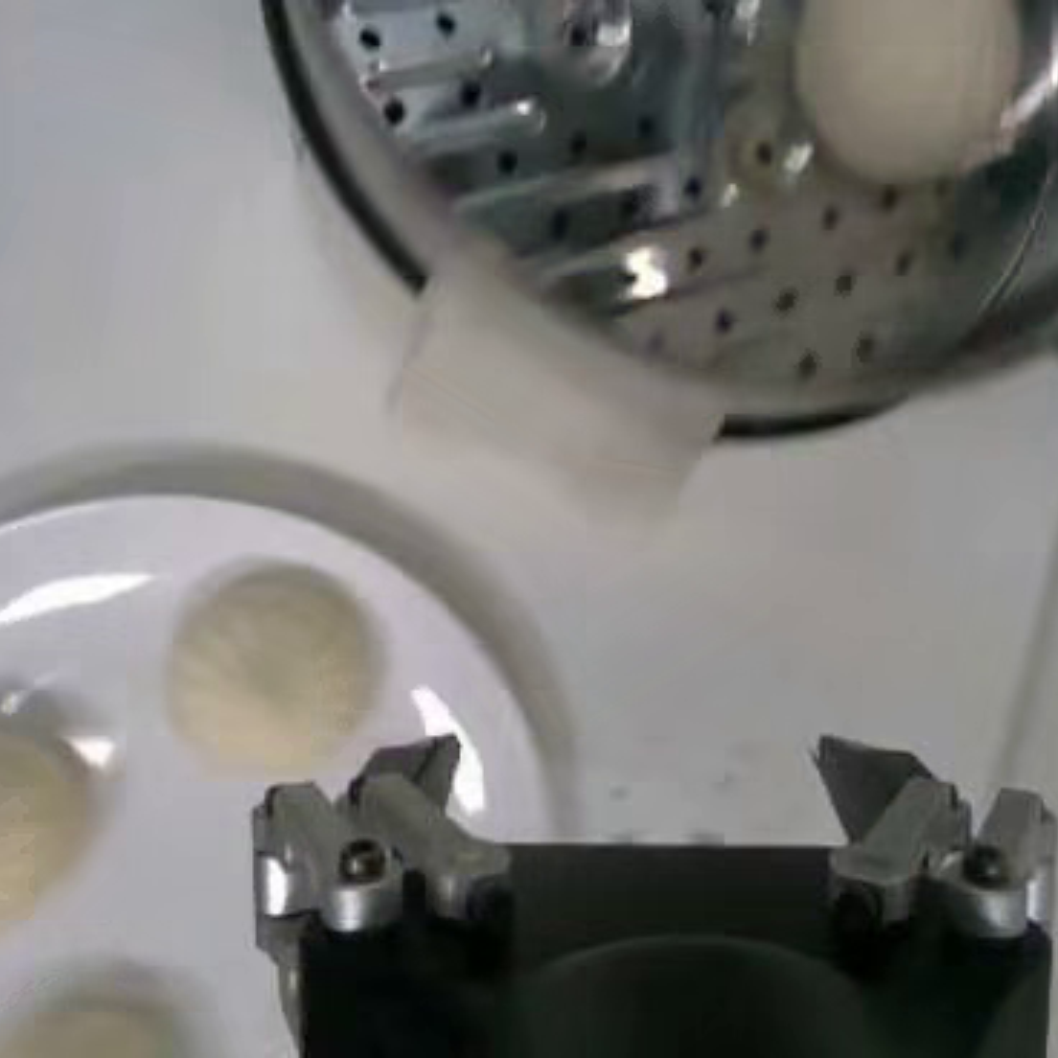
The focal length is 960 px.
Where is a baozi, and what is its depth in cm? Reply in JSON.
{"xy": [904, 84], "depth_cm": 30.2}
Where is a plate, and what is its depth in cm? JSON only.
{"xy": [44, 550], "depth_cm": 36.9}
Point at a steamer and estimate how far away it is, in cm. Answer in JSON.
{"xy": [616, 202], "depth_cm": 31.0}
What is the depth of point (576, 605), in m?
0.448
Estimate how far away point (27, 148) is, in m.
0.395
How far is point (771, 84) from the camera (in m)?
0.326
